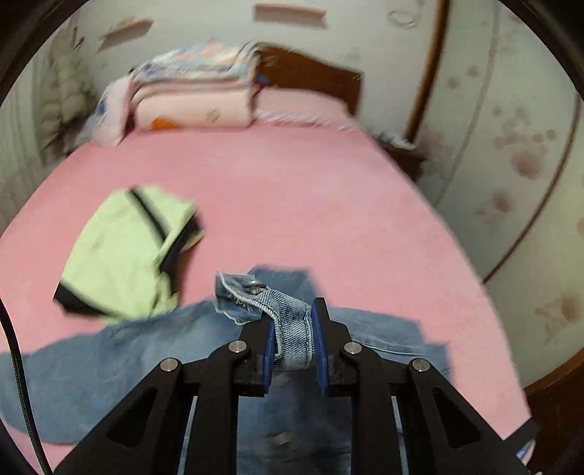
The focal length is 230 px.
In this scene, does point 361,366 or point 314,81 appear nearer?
point 361,366

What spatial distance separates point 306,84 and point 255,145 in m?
0.810

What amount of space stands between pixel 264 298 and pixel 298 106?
1.374 meters

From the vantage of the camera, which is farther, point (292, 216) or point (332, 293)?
point (292, 216)

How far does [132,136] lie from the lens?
0.903 m

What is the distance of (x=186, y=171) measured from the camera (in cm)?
67.0

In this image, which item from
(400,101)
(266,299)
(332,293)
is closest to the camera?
(266,299)

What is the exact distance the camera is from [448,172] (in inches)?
49.01

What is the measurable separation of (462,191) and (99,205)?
1837 mm

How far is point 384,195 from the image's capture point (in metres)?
0.708

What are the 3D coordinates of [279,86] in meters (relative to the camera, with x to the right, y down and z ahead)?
(-0.077, -1.097, 1.237)

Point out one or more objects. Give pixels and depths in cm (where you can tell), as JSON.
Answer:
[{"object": "buttoned sleeve cuff", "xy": [288, 314], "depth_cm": 11.6}, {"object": "folded yellow-green garment", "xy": [124, 256], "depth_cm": 34.2}, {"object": "jacket", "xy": [110, 365]}, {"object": "wooden headboard", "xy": [310, 84], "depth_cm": 124.7}]

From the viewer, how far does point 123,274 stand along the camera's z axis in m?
0.320

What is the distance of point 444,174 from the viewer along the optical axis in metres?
1.288

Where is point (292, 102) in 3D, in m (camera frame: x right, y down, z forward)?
(0.015, -0.892, 1.177)

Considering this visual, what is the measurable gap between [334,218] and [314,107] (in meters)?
0.992

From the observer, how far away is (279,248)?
474 mm

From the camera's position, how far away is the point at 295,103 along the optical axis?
1.174 metres
